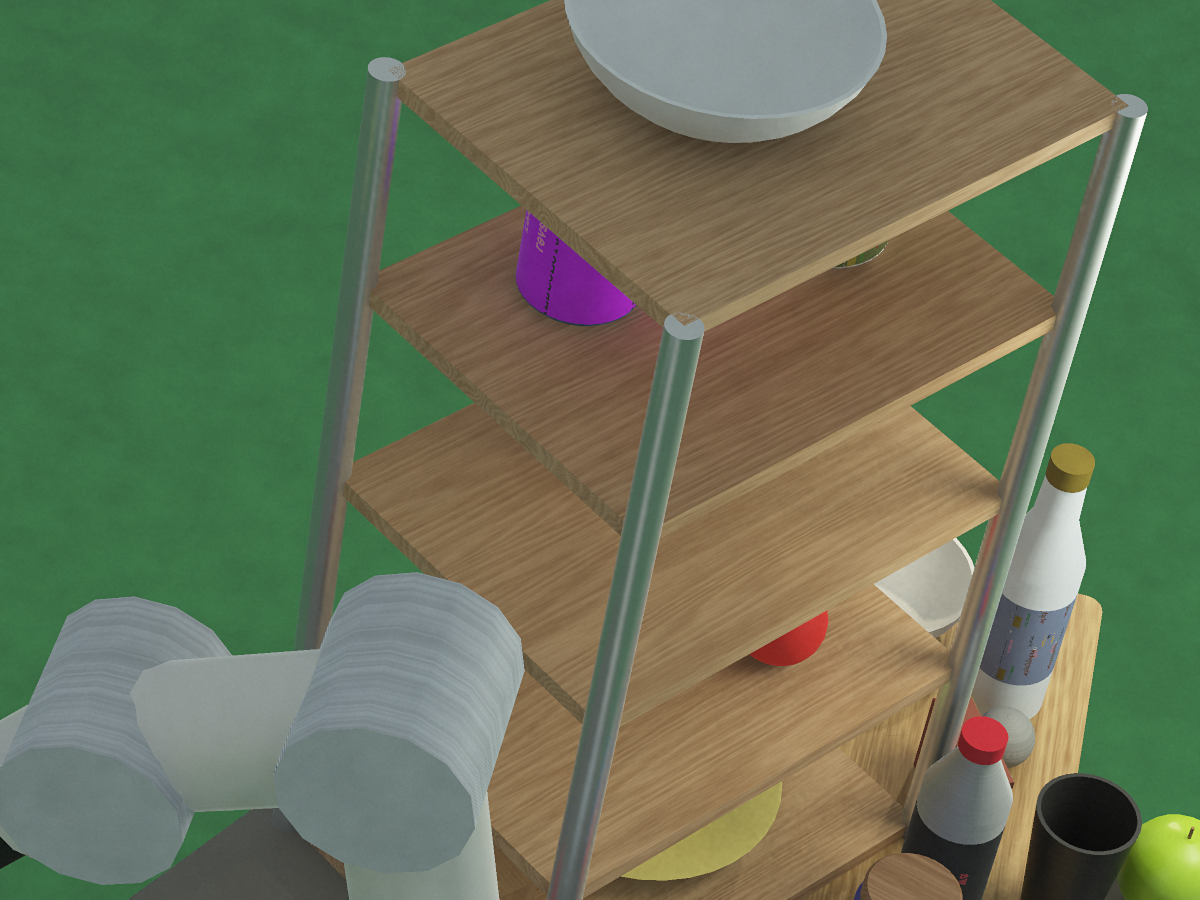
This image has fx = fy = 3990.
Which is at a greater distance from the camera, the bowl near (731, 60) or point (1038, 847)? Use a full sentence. Out of the bowl near (731, 60) and point (1038, 847), the one further from the camera is point (1038, 847).
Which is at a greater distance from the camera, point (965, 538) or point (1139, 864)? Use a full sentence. Out of point (965, 538) and point (1139, 864), the one further from the camera is point (965, 538).
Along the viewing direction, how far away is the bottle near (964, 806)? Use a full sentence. The camera is separated from the bottle near (964, 806) by 254 centimetres.
